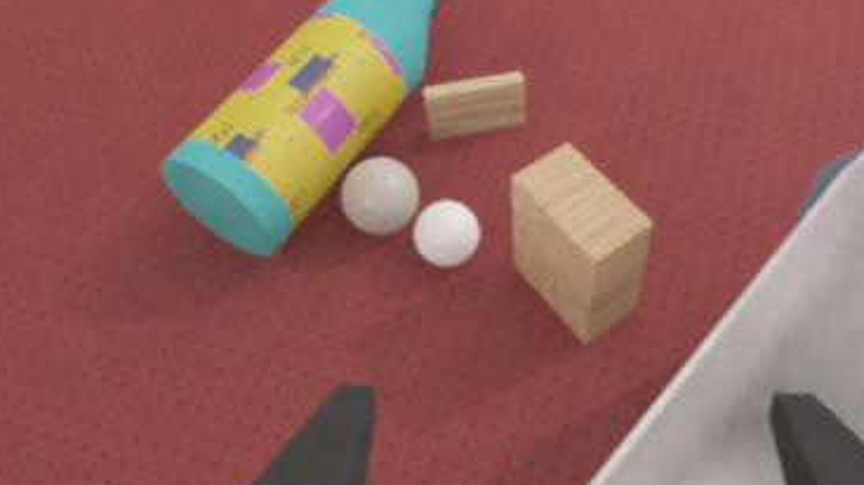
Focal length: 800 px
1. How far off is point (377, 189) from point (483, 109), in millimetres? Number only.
88
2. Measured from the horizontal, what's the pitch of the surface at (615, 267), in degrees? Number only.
90
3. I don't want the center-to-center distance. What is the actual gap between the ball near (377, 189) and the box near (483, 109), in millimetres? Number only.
38
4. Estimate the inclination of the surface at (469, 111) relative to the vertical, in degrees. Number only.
0
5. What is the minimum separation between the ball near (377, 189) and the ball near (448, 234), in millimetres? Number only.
6
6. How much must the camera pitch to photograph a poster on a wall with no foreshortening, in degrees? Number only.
56
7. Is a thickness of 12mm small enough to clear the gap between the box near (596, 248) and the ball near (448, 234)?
yep
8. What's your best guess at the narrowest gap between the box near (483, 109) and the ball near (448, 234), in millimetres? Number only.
60
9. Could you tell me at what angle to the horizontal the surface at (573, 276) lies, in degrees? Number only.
90
